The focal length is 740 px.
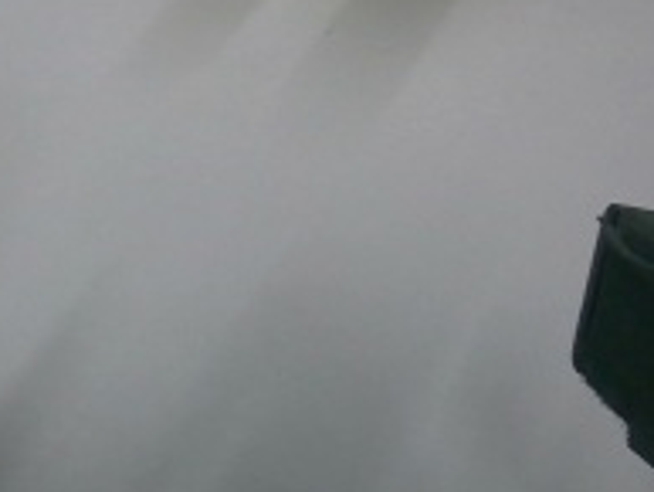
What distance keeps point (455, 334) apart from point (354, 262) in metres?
0.026

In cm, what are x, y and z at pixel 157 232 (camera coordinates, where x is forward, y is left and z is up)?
(16.8, 4.0, 0.3)

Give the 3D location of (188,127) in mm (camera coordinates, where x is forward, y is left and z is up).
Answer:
(190, 37, 31)

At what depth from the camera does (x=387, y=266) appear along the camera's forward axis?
0.157 metres

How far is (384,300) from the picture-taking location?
15.2 centimetres

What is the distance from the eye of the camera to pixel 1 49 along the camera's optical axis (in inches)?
8.76

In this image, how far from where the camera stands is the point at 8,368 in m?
0.146

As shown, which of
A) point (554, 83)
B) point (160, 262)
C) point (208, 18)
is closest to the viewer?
point (160, 262)

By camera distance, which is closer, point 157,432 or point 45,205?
point 157,432

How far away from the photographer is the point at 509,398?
0.448ft

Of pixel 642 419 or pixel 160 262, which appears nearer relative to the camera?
pixel 642 419

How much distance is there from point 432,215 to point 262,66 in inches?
2.78

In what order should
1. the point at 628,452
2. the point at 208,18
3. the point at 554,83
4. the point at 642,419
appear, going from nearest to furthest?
the point at 642,419
the point at 628,452
the point at 554,83
the point at 208,18

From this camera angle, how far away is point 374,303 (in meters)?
0.151

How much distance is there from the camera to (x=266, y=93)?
0.197 meters

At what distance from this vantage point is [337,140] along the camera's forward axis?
183 mm

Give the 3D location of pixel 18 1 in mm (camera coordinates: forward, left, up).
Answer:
(239, 105, 83)

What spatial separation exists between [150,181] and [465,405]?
0.300 ft

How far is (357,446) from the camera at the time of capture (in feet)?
0.433

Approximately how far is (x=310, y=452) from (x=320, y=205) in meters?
0.060

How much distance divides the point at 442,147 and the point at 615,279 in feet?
0.295

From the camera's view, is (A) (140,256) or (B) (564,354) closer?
(B) (564,354)

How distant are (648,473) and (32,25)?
21.0cm
